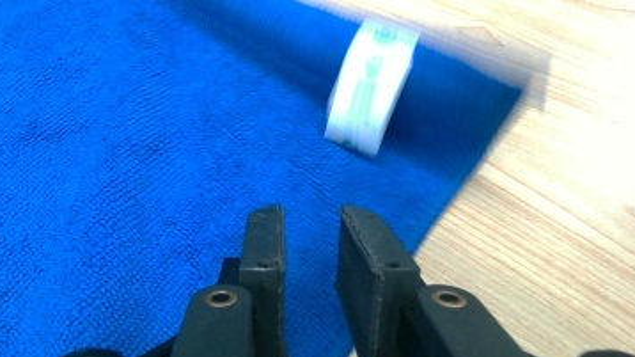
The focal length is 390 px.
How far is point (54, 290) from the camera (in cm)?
12.6
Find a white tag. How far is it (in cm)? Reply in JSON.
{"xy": [371, 84], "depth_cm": 13.7}
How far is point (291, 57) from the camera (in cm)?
16.3
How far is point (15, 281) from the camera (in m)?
0.127
